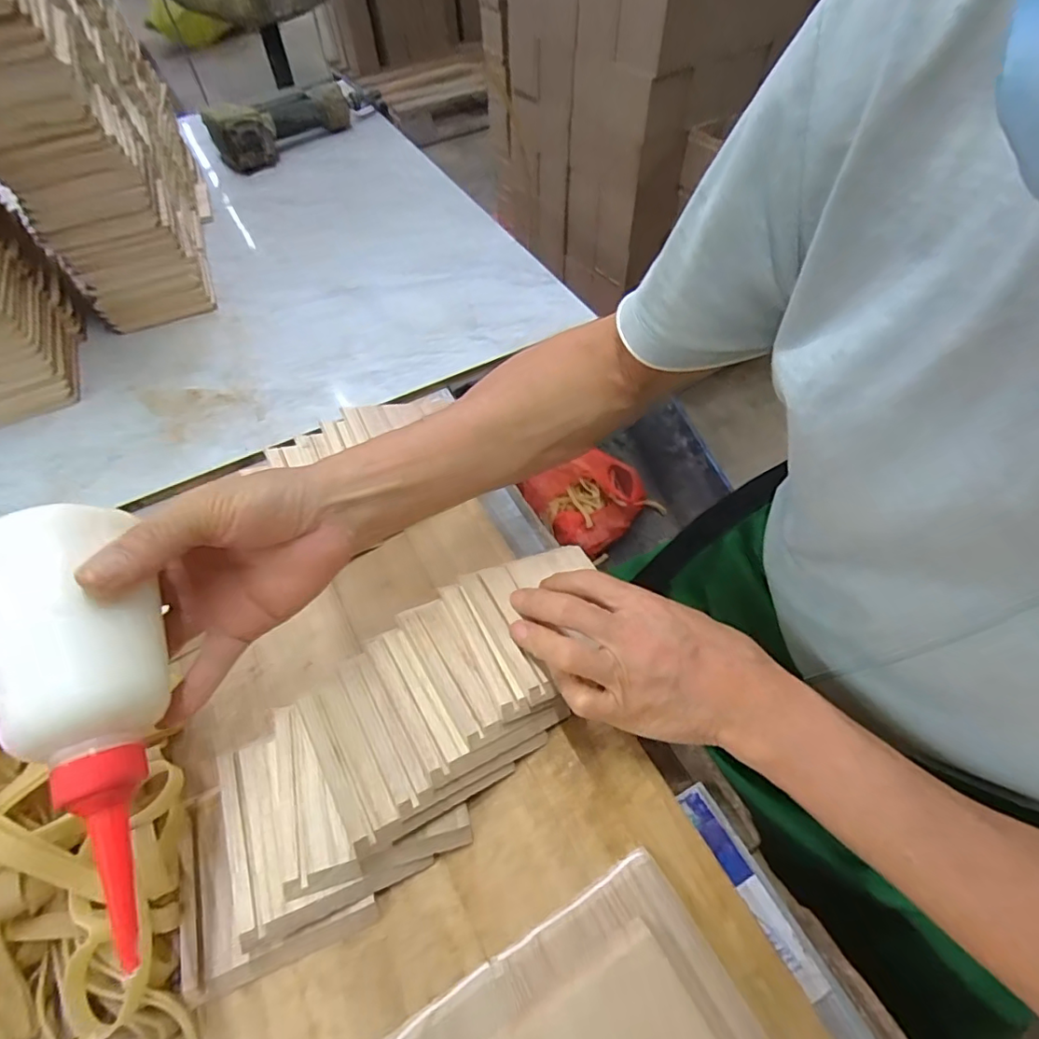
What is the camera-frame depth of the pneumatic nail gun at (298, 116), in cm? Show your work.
Edge pixels: (213, 145), (383, 102)
Actual size across the line of sight: about 24.8 cm
Size in the image = sqrt((383 - 213)^2 + (145 - 102)^2) = 175 px
Focal length: about 550 px
Distance from the camera = focal length * actual size / size in the image = 550 * 24.8 / 175 = 77.9 cm
